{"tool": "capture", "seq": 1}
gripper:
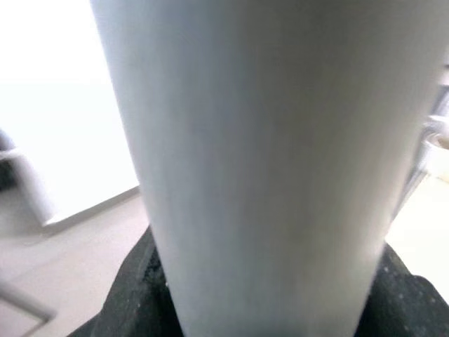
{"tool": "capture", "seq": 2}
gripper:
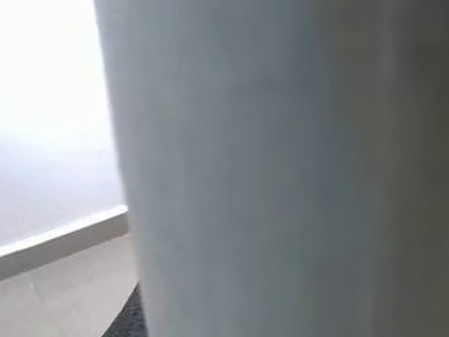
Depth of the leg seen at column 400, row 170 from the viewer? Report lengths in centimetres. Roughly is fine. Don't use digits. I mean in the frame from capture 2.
five centimetres
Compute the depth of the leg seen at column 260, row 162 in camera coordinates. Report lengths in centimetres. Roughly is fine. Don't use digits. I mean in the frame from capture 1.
five centimetres
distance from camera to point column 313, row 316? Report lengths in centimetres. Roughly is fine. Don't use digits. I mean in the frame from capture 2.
five centimetres
